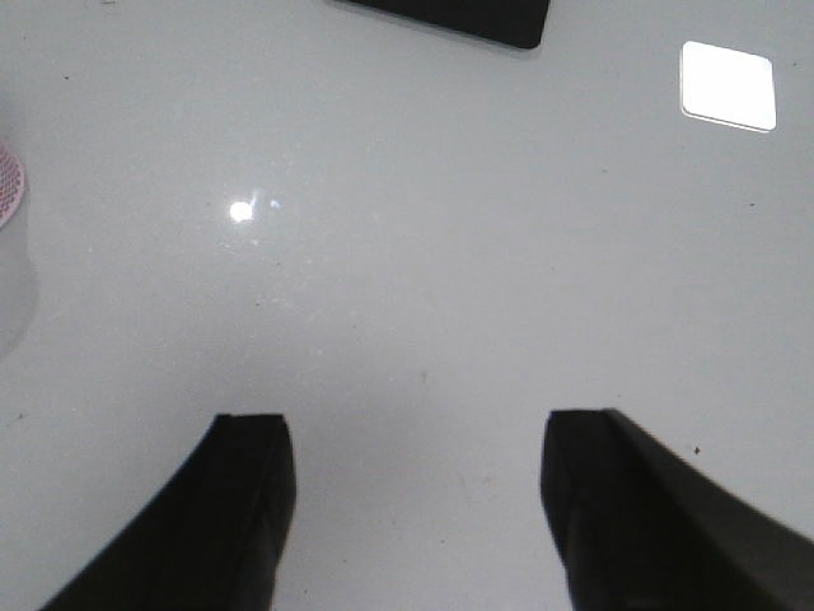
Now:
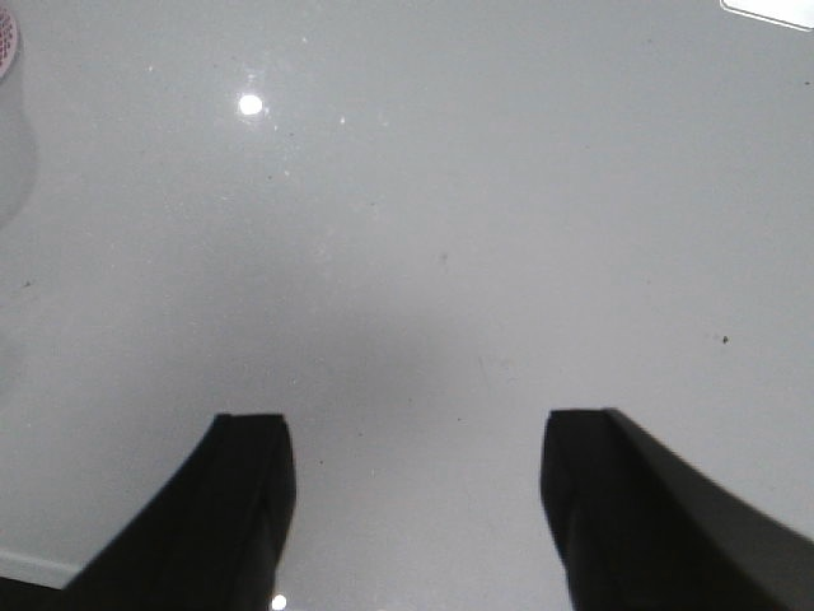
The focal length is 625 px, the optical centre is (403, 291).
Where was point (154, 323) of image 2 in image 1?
[147, 450]
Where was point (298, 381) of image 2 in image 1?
hidden
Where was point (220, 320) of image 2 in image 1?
hidden
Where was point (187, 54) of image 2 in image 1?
[182, 184]
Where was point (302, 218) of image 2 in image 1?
[293, 334]
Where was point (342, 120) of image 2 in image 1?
[330, 238]
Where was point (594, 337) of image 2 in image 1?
hidden
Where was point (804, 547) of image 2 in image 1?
on the gripper
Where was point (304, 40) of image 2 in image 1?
[292, 166]
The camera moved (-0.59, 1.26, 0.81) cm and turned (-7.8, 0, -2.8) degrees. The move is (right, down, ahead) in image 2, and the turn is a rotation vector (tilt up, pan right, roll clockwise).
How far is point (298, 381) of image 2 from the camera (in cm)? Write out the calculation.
Same point in image 1: hidden, so can't triangulate
Estimated depth: about 29.8 cm
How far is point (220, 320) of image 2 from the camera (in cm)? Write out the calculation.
Same point in image 1: hidden, so can't triangulate
Estimated depth: about 30.3 cm
